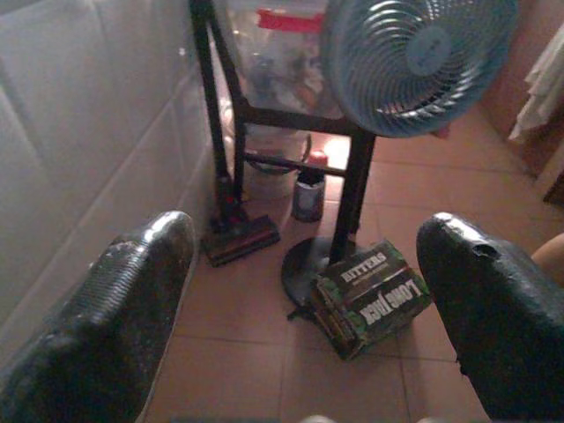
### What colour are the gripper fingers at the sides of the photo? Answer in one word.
Black

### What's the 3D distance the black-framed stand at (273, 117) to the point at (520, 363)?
Approximately 82.5 cm.

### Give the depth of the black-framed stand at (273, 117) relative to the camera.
Approximately 84.7 cm.

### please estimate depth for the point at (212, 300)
Approximately 88.7 cm.

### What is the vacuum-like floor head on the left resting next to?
The tiled wall

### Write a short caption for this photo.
A round fan, a black-framed stand and a printed cardboard box on a tiled floor, seen between two dark gripper fingers.

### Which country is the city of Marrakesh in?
Marrakesh is in Morocco.

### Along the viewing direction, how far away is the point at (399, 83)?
Approximately 47.2 cm.

